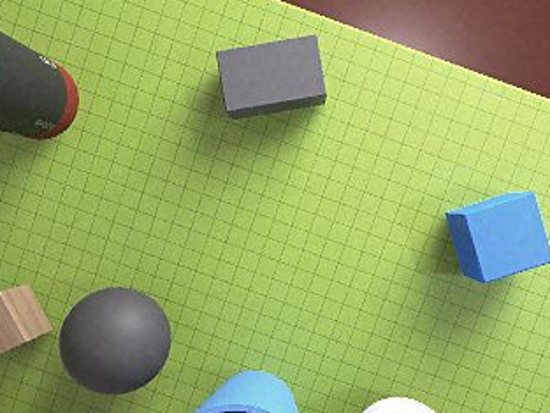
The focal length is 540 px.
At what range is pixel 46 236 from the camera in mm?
321

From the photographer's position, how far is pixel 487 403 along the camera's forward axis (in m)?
0.31

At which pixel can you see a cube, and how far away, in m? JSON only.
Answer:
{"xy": [499, 236], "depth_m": 0.269}

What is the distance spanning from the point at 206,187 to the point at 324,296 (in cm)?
9.2

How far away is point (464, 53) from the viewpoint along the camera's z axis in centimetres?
112.8

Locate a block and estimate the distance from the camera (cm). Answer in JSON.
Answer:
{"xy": [271, 76], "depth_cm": 28.7}

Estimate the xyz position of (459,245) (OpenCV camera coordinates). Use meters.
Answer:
(0.102, 0.022, 0.295)

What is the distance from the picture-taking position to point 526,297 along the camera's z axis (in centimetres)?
30.5

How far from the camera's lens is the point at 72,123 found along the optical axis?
0.32 meters

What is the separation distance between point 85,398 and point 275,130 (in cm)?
19.3

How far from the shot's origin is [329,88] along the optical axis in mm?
312

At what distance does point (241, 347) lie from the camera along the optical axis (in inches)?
12.38

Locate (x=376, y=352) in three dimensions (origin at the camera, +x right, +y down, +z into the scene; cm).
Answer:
(6.0, 8.5, 31.0)

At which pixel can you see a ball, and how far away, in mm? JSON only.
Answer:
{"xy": [115, 341], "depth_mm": 263}

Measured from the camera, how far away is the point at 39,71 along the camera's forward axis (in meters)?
0.28
